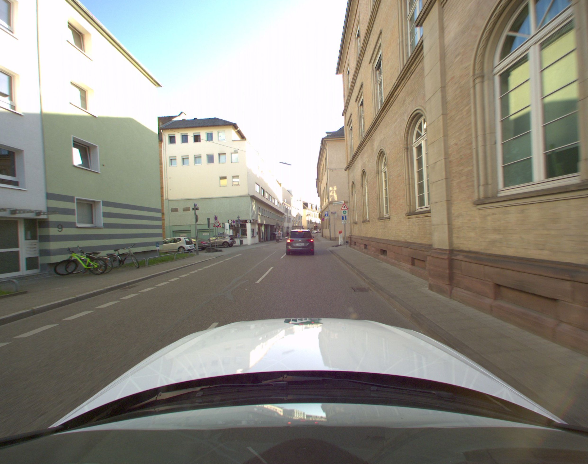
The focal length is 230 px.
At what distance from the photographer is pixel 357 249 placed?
14.6 metres

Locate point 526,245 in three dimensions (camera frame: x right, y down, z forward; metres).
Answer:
(3.14, 0.18, 3.02)

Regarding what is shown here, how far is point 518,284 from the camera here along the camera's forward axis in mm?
3051

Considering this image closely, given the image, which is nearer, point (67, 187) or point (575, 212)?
point (575, 212)

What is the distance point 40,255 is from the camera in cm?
950

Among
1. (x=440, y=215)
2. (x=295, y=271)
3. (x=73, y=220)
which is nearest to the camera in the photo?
(x=440, y=215)

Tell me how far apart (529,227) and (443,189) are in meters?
1.79

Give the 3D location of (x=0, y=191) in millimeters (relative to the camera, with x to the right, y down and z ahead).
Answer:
(-9967, -1360, 8092)

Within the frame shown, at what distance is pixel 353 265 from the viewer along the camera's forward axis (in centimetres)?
918

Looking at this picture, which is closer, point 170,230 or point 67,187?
point 67,187

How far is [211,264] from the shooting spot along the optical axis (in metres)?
12.5

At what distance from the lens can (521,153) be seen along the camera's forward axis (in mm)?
3334

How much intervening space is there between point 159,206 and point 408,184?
52.7ft

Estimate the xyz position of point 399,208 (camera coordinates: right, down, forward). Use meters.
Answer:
(3.60, -0.77, 7.71)

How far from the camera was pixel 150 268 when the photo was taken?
11.3 metres

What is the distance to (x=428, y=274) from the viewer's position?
5.07 m

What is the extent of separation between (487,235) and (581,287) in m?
1.37

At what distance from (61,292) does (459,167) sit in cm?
1072

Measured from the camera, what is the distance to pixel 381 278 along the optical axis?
6628mm

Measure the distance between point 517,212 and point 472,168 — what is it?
1.10 metres

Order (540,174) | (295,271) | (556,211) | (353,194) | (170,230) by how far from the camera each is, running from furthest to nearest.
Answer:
(170,230) → (353,194) → (295,271) → (540,174) → (556,211)

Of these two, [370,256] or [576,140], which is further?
[370,256]

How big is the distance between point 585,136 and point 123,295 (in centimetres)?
943
